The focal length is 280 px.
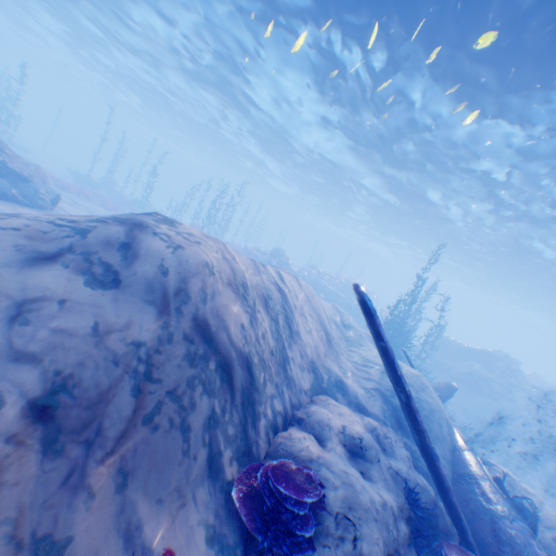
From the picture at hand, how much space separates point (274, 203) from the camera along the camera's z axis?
70750mm

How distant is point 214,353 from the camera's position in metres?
4.16

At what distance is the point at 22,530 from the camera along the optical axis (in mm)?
2195

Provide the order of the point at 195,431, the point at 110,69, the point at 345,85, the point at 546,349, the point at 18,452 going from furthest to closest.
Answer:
the point at 546,349 → the point at 110,69 → the point at 345,85 → the point at 195,431 → the point at 18,452

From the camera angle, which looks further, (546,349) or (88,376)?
(546,349)

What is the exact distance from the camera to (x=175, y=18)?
52.9ft

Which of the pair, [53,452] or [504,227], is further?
[504,227]

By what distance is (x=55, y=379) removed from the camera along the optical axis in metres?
2.78

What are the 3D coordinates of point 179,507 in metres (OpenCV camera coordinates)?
(-1.14, 2.65, 3.21)

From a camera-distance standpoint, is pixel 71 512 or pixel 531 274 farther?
pixel 531 274

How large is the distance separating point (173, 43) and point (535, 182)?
23646 mm

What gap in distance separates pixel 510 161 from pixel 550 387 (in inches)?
1069

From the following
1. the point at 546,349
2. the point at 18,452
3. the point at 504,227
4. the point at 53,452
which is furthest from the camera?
the point at 546,349

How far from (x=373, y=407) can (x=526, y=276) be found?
30585 millimetres

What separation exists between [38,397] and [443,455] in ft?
31.5

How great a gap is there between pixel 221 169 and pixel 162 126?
605 inches

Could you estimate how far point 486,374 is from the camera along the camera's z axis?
837 inches

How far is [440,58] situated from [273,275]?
10442 millimetres

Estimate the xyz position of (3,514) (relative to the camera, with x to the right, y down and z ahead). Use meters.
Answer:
(-2.13, 1.83, 2.15)

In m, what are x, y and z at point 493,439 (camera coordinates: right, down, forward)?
(13.30, 9.93, 17.12)

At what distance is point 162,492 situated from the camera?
3113 millimetres

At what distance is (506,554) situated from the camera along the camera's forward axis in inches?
214

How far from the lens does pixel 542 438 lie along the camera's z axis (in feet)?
59.6
